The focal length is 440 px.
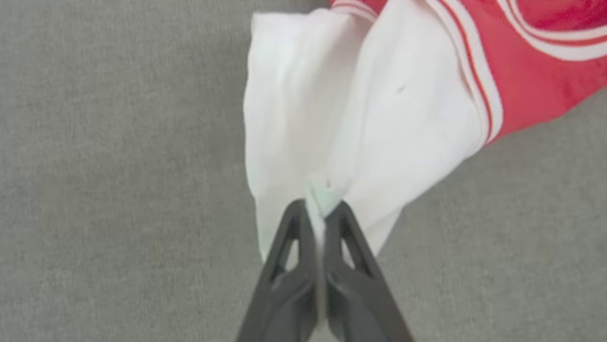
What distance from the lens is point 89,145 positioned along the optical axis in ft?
0.876

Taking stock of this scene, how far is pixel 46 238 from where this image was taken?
25.7cm

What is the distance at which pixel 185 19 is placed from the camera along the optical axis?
0.920 feet

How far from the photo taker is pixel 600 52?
0.242m

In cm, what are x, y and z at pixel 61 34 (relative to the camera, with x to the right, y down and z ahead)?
(-15.8, -8.9, 28.2)

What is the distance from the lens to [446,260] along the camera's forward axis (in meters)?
0.247

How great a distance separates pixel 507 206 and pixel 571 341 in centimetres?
8.2

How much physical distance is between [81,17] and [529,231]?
312mm

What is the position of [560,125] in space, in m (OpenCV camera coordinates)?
(0.158, -0.028, 0.258)

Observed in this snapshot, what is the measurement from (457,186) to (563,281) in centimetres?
8.0

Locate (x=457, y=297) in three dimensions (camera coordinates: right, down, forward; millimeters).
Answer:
(86, 71, 244)

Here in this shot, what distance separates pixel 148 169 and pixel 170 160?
0.045 feet

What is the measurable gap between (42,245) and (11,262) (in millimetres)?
19

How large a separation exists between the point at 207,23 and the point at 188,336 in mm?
188

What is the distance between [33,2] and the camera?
0.933ft

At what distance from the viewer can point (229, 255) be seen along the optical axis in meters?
0.250

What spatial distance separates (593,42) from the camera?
0.241m

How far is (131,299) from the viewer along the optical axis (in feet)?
0.811
